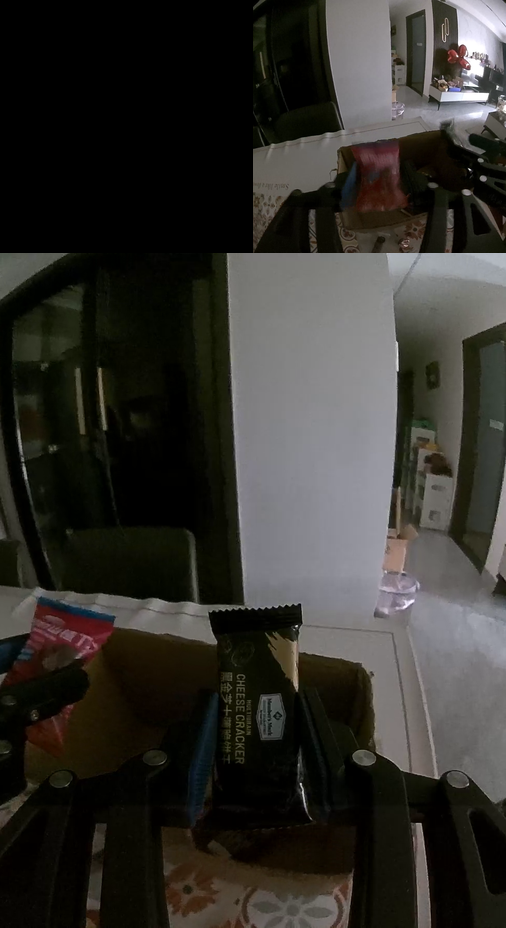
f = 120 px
Q1. What's the difference between how far the surface at (x=303, y=157) is and how far the blurred red snack packet @ (x=380, y=175) is from the camera, in m? Number only.
A1. 0.281

Q2. Give me the difference in range between the surface at (x=397, y=78) and the surface at (x=430, y=76), the first being farther. Use m. Number only.
A2. 1.125

Q3. The surface at (x=342, y=220) vs the surface at (x=323, y=100), which is nearer the lens?
A3. surface at (x=342, y=220)

Q4. Is the surface at (x=375, y=172) nearer to the camera than the surface at (x=429, y=129), or the other way round?
A4. surface at (x=375, y=172)

